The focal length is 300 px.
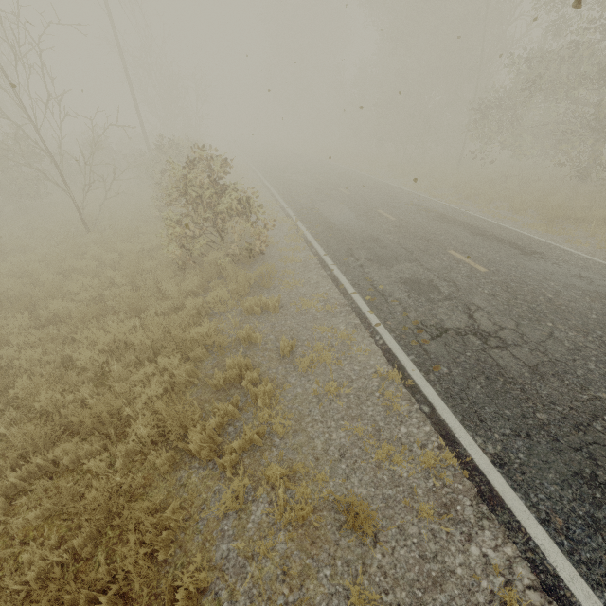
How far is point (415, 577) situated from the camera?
304 centimetres

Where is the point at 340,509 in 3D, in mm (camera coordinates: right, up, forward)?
(422, -2336, 3422)

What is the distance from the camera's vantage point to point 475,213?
13.3 m

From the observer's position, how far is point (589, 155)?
533 inches

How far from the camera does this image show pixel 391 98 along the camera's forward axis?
26.7m

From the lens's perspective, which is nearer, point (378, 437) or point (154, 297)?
point (378, 437)

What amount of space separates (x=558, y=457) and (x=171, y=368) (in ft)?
19.6

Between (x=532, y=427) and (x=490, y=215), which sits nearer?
(x=532, y=427)

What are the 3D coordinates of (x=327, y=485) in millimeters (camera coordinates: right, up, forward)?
(305, -2301, 3824)

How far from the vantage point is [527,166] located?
21.1 metres

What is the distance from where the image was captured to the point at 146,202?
16.4 meters

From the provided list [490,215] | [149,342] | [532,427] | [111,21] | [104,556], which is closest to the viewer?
[104,556]

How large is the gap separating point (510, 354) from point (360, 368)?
2638 mm

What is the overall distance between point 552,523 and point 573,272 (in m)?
7.10

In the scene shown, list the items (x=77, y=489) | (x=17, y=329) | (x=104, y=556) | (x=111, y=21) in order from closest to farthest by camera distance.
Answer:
(x=104, y=556) < (x=77, y=489) < (x=17, y=329) < (x=111, y=21)

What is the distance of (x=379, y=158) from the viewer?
2745 centimetres

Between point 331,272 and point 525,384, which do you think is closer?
point 525,384

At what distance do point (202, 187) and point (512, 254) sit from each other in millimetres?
9311

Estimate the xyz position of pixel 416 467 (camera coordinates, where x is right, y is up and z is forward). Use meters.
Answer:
(1.48, -2.15, 3.97)

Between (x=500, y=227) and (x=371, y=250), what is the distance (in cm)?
541

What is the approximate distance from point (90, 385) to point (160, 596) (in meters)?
3.90

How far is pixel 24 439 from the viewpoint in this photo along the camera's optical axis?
436 cm
